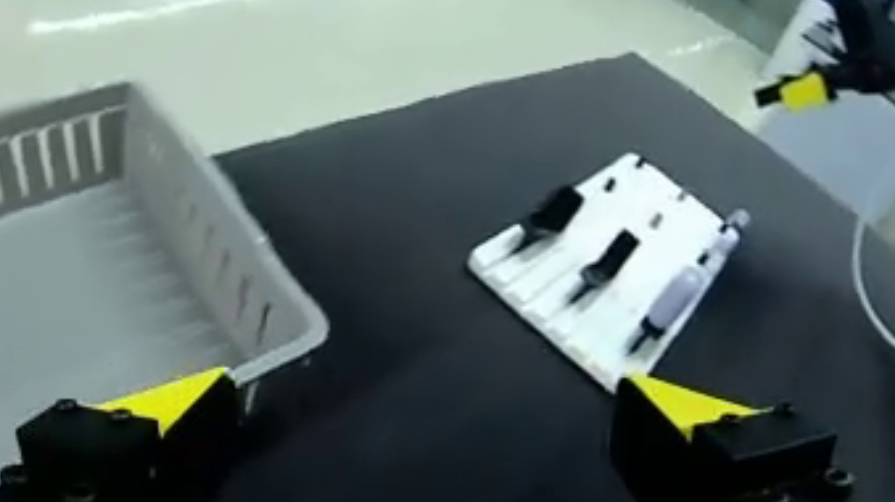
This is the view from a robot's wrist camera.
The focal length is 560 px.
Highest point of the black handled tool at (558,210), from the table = 0.038 meters
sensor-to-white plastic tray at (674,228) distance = 0.517 meters
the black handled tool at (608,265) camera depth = 0.414 meters
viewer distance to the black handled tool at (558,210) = 0.439 meters
